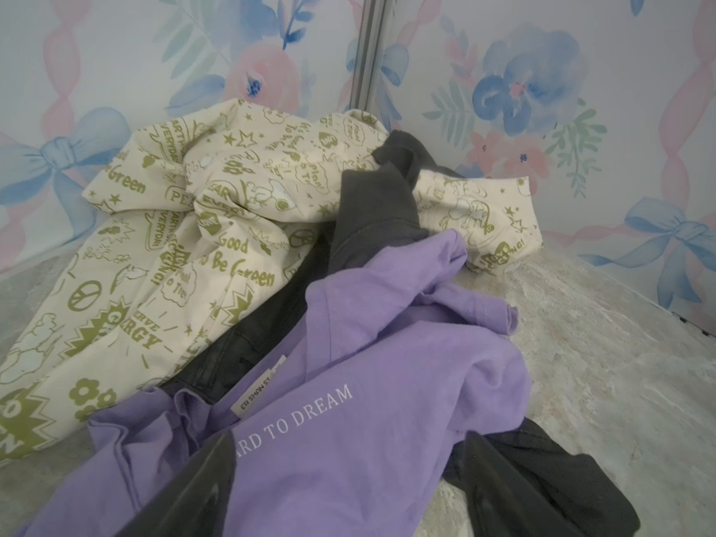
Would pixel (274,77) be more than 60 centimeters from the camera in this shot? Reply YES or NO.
NO

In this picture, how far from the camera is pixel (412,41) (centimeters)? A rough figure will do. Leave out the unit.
54

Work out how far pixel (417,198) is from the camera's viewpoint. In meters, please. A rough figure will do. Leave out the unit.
0.31

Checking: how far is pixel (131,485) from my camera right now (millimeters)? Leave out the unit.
172

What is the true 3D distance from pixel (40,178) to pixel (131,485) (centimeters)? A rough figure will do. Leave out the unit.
31

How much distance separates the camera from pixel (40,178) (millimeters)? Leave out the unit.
301

